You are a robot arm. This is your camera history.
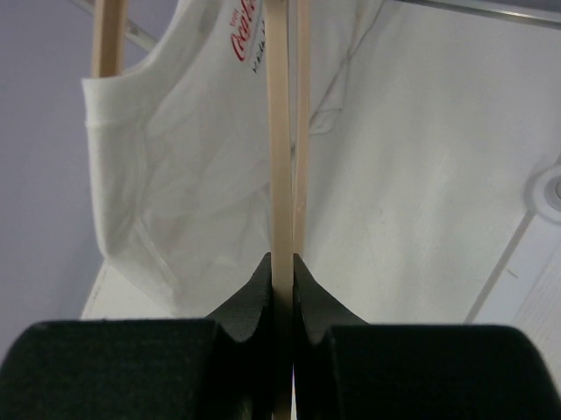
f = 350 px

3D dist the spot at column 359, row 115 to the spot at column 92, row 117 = 12.8 in
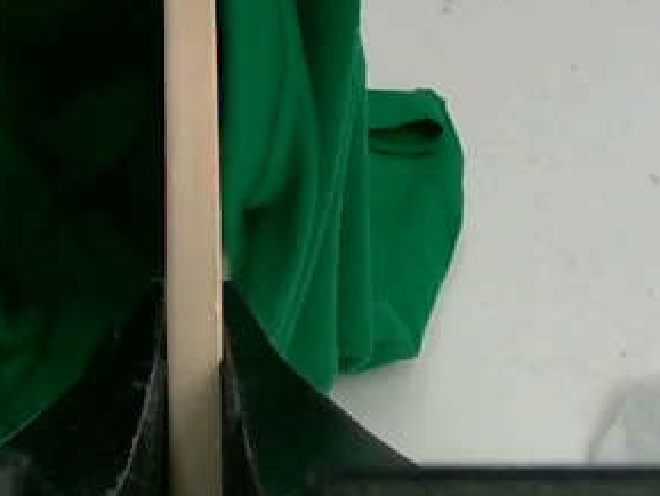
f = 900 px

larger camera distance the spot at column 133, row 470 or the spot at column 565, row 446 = the spot at column 565, row 446
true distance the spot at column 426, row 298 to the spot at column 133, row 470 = 16.5 in
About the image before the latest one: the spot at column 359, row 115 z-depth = 17.2 in
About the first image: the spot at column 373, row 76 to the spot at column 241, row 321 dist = 16.7 in
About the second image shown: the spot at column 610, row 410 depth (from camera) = 20.2 in
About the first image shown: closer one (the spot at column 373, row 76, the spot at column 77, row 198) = the spot at column 373, row 76
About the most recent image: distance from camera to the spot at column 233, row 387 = 3.9 in
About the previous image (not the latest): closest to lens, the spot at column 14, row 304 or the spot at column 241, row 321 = the spot at column 241, row 321
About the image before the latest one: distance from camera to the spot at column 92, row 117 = 7.6 in
